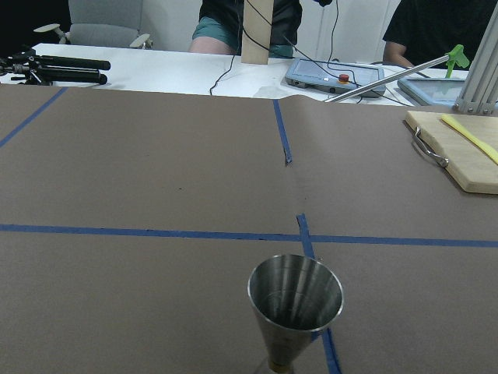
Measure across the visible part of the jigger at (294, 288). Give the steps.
Actual size ≈ 5.0 cm
Opposite edges: (291, 254), (301, 352)
Size in the image = √((301 − 291)² + (352 − 254)²) = 99 px
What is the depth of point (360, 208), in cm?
43.8
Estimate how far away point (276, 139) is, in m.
0.573
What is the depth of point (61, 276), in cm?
32.4
